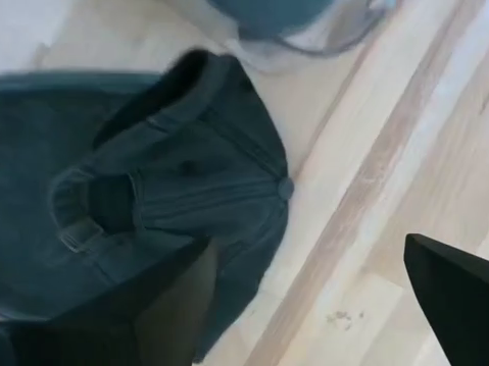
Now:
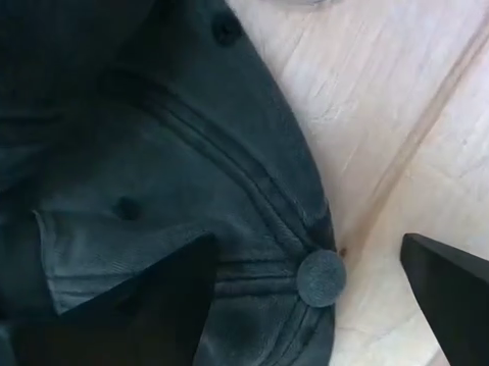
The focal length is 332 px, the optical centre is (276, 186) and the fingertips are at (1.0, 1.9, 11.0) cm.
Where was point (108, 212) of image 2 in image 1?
[175, 167]
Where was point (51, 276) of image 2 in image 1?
[142, 203]
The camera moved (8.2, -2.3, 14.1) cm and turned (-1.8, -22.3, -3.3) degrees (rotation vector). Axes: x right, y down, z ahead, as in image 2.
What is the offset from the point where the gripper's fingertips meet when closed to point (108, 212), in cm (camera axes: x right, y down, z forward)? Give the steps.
Match in image 1: (175, 167)
Lens distortion: small
Corrected for the turn = (175, 167) rotated by (1.8, 22.3, 3.3) degrees = (309, 155)
Disparity in x = 309 - 108 = 201 px
Pixels from centre = 309 - 276 = 33 px
Depth = (focal length * move right - pixels from centre * move ahead) / disparity = (332 * 8.2 - 33 * 14.1) / 201 = (2722.4 - 465.3) / 201 = 2257.1 / 201 = 11.2 cm
Right of the camera = (x - centre x) * depth / focal length = (108 - 276) * 11.2 / 332 = -5.7 cm
Down from the camera = (y - centre y) * depth / focal length = (212 - 186) * 11.2 / 332 = 0.9 cm
From the fingertips = (right, down, depth) - fingertips = (-5.7, 0.9, 11.2) - (1.0, 1.9, 11.0) = (-6.7, -1.0, 0.2) cm
If I closed now, would that point be between the fingertips? no
